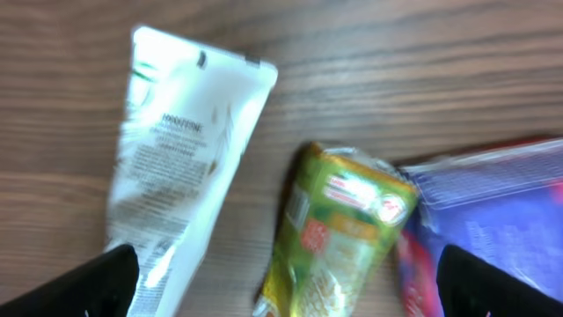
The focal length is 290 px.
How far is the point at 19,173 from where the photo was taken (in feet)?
0.57

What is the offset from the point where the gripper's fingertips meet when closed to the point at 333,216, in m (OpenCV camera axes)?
(0.025, -0.007, 0.040)

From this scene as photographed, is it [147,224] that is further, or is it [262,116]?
[262,116]

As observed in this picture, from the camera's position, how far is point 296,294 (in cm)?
14.9

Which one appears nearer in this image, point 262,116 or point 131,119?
point 131,119

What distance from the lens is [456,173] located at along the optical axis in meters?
0.15

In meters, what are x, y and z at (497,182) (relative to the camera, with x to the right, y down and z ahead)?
(0.105, 0.011, 0.139)

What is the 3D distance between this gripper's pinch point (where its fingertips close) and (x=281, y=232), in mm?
68

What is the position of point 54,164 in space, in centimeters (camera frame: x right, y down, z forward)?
(-13.8, 0.3, 17.2)

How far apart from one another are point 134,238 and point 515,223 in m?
0.18

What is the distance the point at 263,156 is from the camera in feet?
0.57

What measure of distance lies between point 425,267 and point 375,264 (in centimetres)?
2.6

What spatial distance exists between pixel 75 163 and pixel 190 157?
8.5cm

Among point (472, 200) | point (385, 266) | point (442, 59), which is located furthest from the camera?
point (385, 266)

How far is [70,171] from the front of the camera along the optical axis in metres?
0.17

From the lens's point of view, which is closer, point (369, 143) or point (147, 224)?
point (147, 224)

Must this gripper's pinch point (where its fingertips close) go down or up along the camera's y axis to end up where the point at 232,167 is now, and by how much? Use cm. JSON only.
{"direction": "up", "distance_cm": 2.9}

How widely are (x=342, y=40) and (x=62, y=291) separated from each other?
16.0 centimetres

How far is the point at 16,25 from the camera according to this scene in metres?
0.15

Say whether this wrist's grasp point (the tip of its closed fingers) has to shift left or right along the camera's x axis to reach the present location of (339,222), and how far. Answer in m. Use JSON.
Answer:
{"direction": "right", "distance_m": 0.028}

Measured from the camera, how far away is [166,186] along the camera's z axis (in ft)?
0.46

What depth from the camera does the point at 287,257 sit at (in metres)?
0.15

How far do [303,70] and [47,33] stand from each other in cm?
14.2

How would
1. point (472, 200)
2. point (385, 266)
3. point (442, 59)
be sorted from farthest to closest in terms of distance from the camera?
point (385, 266)
point (442, 59)
point (472, 200)

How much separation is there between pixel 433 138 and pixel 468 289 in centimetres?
12.1

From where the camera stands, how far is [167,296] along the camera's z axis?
149 millimetres

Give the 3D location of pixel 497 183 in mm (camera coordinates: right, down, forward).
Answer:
(105, 12, 138)
